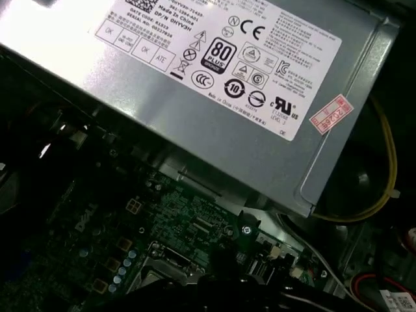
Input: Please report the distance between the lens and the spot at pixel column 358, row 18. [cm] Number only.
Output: 9.2
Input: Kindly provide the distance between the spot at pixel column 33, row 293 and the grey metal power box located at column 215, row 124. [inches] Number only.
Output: 8.8
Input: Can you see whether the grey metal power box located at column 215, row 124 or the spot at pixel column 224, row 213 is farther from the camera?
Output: spot at pixel column 224, row 213
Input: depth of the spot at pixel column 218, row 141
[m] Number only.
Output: 0.084
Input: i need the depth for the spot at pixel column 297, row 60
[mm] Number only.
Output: 89
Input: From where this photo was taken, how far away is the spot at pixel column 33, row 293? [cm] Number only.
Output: 20.6
